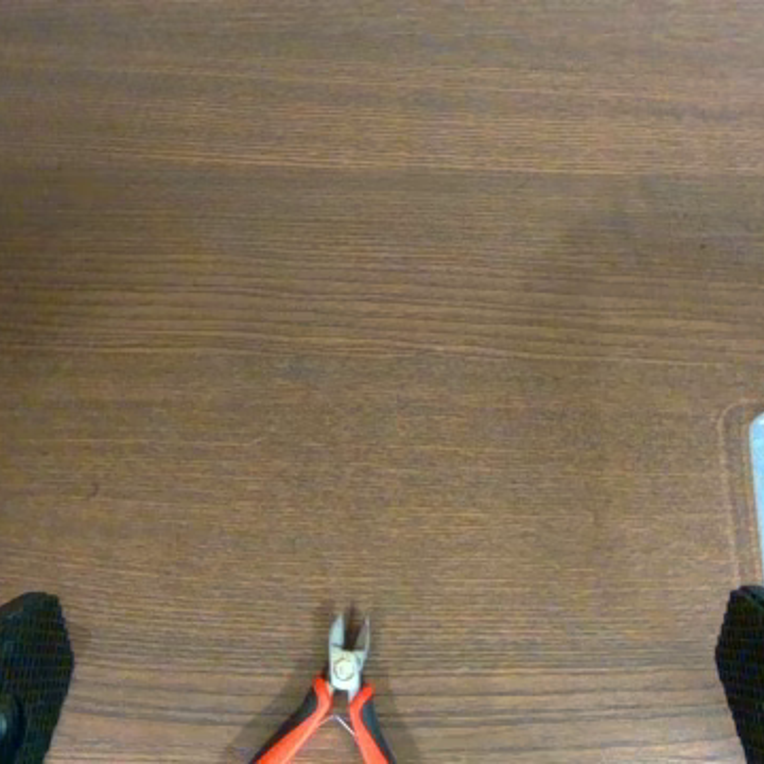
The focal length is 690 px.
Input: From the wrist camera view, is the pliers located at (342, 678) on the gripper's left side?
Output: yep
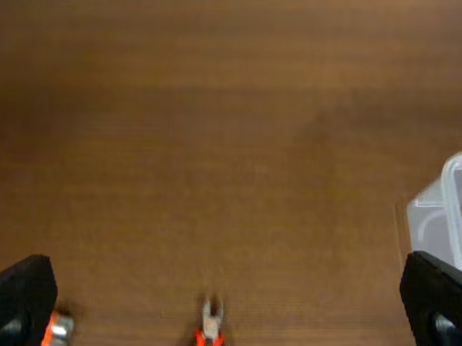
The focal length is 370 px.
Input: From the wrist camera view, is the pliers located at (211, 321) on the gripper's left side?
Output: yep
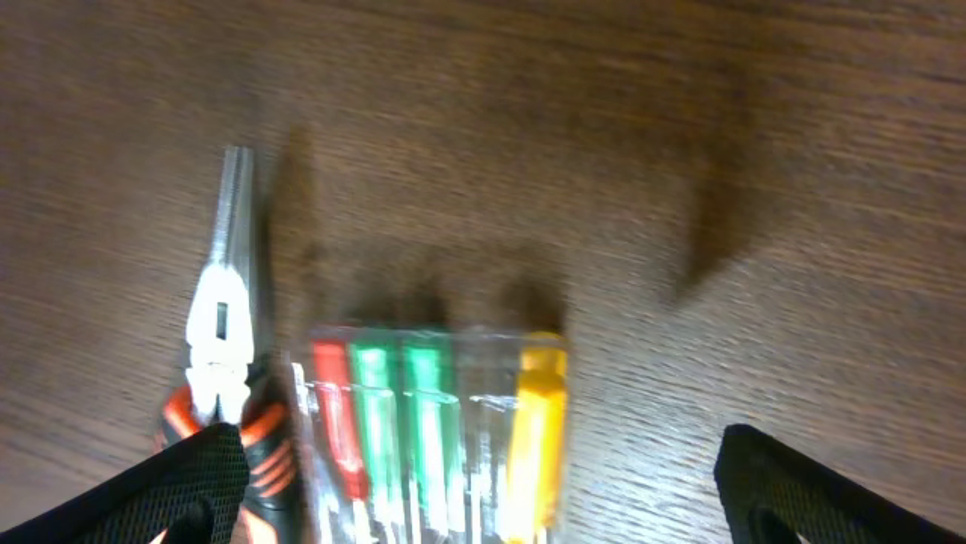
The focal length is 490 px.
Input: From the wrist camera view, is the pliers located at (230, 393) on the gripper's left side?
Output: yep
